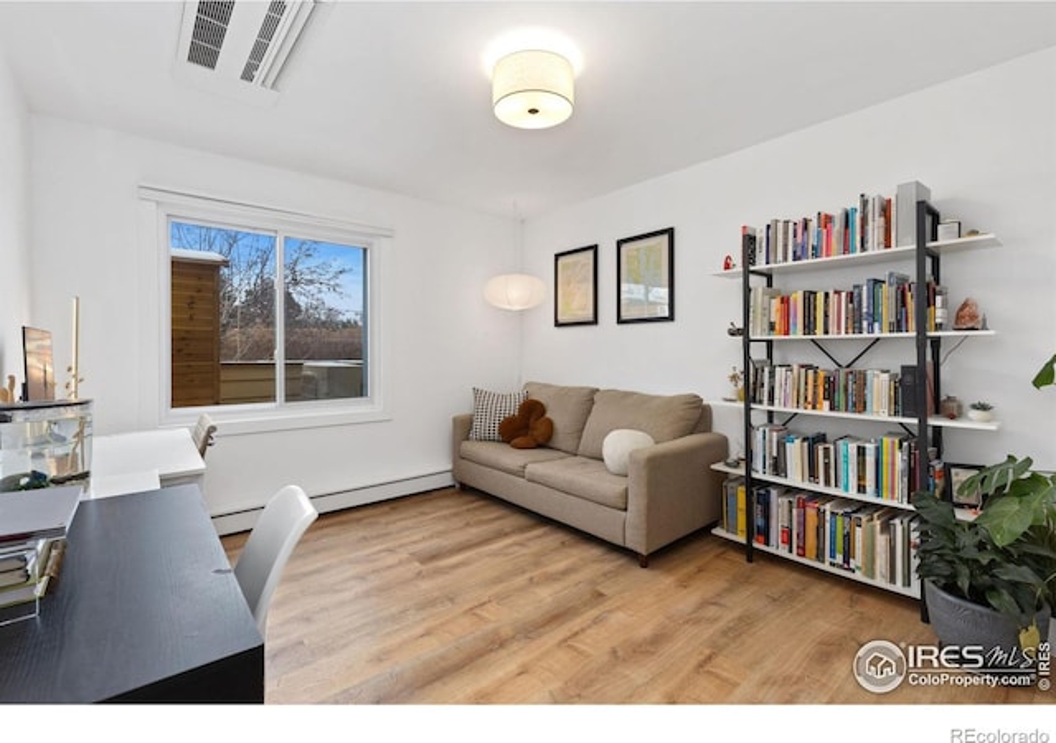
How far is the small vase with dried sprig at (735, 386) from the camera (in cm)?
307.8
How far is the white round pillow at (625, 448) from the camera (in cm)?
300.8
